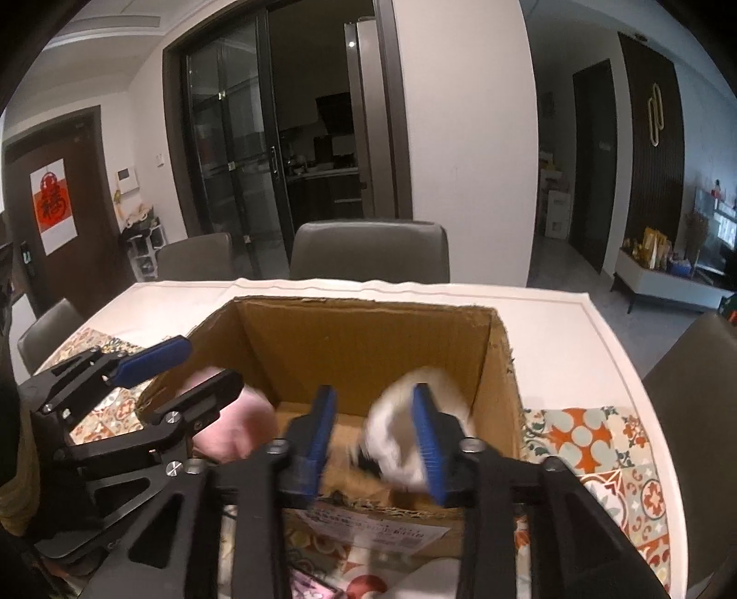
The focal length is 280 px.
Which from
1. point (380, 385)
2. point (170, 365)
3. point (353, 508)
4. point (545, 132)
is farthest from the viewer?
point (545, 132)

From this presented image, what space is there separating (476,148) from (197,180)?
1.72m

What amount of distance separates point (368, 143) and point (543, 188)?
98.82 inches

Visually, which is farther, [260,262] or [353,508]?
[260,262]

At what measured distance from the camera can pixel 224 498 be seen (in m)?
0.06

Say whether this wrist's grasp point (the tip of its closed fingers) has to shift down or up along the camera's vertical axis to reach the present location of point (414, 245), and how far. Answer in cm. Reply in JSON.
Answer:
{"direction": "up", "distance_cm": 18.1}

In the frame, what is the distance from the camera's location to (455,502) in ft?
0.22

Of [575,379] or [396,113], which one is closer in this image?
[575,379]

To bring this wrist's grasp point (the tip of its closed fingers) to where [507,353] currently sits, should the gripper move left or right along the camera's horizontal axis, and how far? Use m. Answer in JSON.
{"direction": "right", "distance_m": 0.078}

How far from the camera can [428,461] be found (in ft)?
0.27

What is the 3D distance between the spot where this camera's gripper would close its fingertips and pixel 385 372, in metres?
0.12

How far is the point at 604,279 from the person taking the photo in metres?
1.91

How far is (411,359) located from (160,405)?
0.657 ft

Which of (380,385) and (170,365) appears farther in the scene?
(380,385)

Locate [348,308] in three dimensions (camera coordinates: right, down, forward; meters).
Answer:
(-0.019, -0.007, 0.217)

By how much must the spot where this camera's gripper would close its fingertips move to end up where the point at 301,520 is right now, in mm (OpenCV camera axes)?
(-45, 88, 9)

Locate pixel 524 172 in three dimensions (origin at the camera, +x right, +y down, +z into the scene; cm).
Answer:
(66.4, -63.7, 99.7)

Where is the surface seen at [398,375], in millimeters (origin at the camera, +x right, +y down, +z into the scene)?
(22, 50, 242)

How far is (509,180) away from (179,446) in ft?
4.41

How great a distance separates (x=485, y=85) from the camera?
2.694 feet

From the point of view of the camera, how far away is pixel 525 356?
352mm

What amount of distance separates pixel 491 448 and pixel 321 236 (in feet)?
2.00

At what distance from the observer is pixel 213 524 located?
2.13 inches

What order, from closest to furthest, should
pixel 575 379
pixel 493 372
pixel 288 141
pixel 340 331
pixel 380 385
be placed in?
pixel 493 372 < pixel 340 331 < pixel 380 385 < pixel 575 379 < pixel 288 141

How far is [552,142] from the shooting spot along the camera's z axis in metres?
2.49

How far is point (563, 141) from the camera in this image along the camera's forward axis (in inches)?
90.75

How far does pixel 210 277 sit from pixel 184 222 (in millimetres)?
1330
